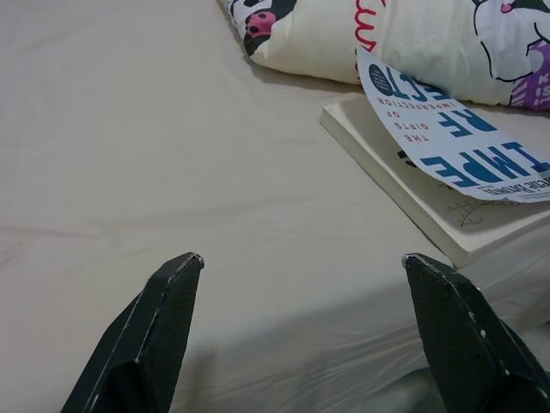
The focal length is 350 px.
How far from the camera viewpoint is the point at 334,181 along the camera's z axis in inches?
12.28

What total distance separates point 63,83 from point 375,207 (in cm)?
41.5

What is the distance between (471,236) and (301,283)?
0.13 m

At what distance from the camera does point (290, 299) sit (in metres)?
0.24

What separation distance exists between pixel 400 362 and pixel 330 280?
14.1 cm

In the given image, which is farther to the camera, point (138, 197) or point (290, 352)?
point (138, 197)

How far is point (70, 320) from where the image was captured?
23.7 centimetres

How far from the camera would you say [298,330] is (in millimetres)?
242

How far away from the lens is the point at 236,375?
242mm

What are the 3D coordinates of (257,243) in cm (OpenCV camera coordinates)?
(-1.5, 3.0, 27.2)

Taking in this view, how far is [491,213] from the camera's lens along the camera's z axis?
0.26m

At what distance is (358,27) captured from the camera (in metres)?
0.36

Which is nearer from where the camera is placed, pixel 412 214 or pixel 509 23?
pixel 412 214

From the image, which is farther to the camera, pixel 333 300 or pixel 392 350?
pixel 392 350

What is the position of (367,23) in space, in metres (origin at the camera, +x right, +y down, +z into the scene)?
(0.093, -0.186, 0.360)

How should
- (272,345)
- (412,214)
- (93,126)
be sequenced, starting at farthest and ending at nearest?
(93,126)
(412,214)
(272,345)

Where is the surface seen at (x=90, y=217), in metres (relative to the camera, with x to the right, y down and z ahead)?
(-0.157, 0.011, 0.295)

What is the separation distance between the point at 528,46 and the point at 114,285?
1.376 feet

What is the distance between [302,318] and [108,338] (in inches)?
7.23

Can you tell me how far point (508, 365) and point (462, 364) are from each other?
1.2 centimetres

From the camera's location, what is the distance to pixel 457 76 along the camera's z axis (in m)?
0.36

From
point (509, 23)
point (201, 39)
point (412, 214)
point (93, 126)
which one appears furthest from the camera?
point (201, 39)

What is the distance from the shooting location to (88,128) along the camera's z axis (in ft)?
1.24
